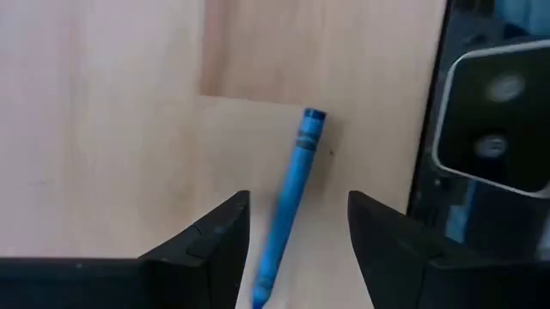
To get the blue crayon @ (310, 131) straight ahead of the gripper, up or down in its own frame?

up

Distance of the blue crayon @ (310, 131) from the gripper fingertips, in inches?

~1.1 in

